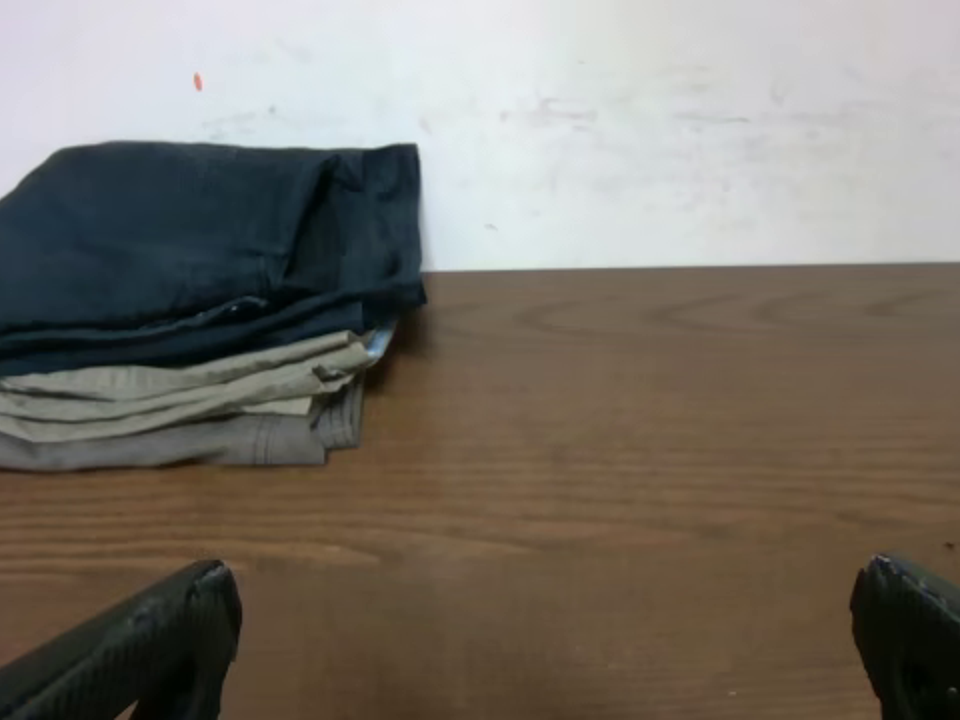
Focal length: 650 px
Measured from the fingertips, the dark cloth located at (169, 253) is 414 mm away.
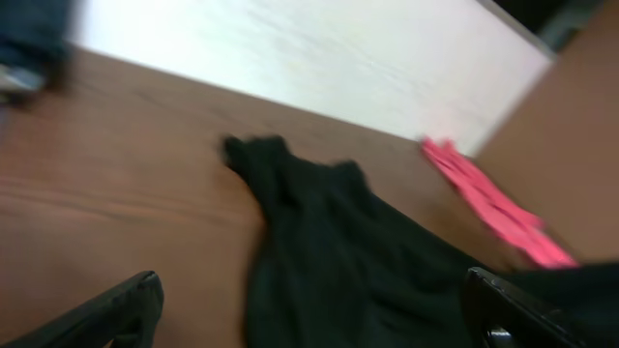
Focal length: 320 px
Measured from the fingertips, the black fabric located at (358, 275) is 248 mm away.
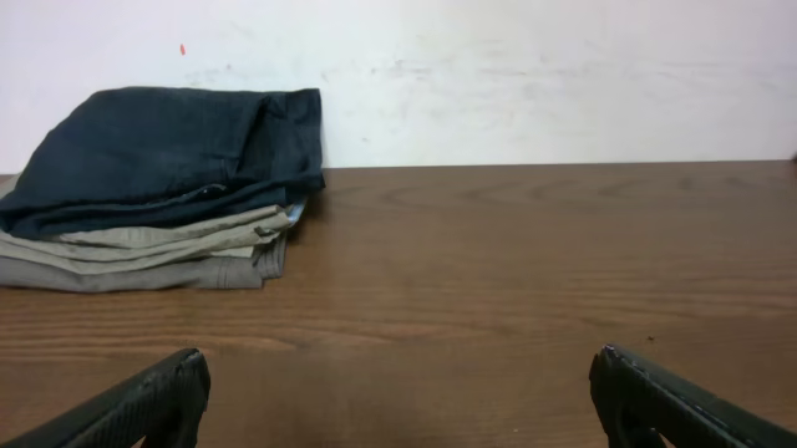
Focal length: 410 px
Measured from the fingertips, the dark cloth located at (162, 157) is 413 mm away.
